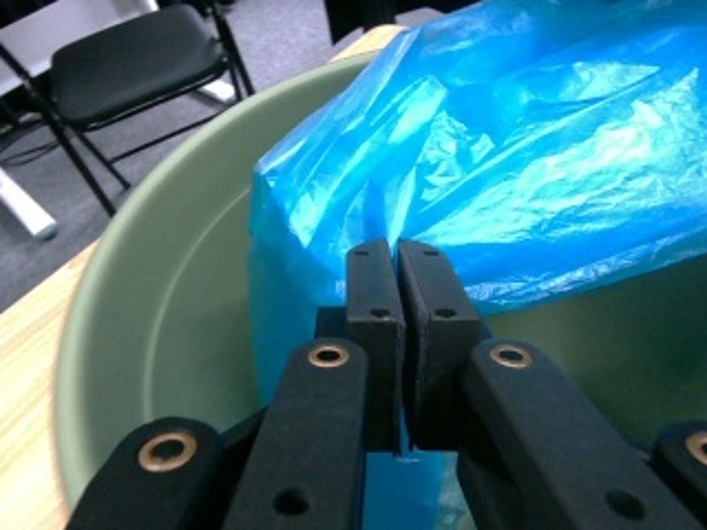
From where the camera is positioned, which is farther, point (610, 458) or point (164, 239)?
point (164, 239)

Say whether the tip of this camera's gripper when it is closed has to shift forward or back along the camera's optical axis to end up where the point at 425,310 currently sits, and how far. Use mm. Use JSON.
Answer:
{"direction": "back", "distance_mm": 35}

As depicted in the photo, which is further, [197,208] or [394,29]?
[394,29]

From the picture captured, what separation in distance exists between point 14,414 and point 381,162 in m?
0.364

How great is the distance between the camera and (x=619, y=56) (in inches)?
5.26

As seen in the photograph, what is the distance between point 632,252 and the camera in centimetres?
10.5

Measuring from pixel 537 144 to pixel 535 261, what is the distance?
34mm

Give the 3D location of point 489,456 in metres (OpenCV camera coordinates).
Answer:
(0.018, 0.026, 0.065)

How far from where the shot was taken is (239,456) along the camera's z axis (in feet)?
0.212

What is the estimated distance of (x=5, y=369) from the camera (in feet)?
1.210

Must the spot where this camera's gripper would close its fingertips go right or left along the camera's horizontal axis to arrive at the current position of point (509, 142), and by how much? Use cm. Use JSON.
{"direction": "right", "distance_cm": 3.2}

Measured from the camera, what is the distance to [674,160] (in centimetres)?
11.3

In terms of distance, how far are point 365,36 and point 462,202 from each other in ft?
1.867

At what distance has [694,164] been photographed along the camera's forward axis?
111 mm

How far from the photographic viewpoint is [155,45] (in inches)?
42.50

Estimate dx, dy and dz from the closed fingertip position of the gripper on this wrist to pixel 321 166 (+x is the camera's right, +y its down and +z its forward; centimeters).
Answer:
(-1.7, -3.2, 1.0)

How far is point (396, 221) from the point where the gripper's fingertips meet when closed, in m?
0.018

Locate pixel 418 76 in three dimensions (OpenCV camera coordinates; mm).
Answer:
(19, -56, 141)

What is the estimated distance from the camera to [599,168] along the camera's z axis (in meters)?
0.115

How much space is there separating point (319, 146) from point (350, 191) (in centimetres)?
1.7

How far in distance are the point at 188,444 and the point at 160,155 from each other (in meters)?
1.637

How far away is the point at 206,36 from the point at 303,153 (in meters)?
1.108

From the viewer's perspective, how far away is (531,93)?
0.434 feet

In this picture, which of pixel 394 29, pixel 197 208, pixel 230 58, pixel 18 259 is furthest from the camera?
pixel 18 259

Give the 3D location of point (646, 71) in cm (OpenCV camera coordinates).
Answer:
(7.8, -5.2, 12.8)

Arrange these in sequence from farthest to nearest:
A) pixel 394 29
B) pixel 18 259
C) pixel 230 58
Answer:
pixel 18 259
pixel 230 58
pixel 394 29

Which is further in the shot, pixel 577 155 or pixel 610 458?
pixel 577 155
